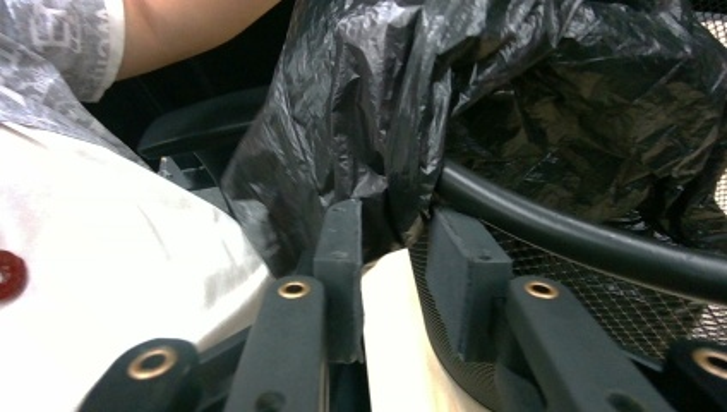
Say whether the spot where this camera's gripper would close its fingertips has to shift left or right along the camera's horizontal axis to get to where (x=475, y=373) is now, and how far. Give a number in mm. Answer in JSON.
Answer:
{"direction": "right", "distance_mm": 76}

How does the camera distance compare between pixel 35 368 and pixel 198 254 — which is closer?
pixel 35 368

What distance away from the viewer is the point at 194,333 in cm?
29.0

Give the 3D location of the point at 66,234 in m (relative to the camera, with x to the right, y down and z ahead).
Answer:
(-0.215, 0.020, 0.268)

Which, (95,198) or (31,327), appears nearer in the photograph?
(31,327)

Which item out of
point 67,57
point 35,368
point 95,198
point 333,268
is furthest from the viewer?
point 67,57

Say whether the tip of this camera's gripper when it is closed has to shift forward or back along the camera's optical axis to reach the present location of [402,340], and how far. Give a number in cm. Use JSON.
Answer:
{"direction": "forward", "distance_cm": 22.2}

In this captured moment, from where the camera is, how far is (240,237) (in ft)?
1.31

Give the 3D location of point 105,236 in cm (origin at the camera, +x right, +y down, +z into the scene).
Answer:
(-19.7, 2.2, 28.4)

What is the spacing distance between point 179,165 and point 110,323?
1367mm

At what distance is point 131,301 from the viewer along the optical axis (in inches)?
10.82

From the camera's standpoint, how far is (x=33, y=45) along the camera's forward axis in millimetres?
320

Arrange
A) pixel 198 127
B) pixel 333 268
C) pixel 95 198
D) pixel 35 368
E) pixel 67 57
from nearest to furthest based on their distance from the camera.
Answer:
1. pixel 333 268
2. pixel 35 368
3. pixel 95 198
4. pixel 67 57
5. pixel 198 127

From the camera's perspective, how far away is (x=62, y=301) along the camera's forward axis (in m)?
0.25

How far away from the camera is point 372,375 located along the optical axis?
32.1 centimetres

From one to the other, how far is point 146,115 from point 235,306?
3.925 ft

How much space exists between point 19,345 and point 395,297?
27.8 centimetres

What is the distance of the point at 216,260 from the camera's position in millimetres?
349

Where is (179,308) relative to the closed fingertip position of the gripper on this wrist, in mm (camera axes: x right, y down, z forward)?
(-154, 72, 182)

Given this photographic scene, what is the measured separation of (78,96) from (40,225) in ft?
0.63

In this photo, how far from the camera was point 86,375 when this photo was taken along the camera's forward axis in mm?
246

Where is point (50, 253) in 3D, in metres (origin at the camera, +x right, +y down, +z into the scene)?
(-0.217, 0.032, 0.257)

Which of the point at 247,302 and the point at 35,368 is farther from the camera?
the point at 247,302

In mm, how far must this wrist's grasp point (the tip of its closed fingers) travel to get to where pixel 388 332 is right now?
253

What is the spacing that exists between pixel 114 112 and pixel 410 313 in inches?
48.28

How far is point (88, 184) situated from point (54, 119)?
0.06 m

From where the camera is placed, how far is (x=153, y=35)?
1.253ft
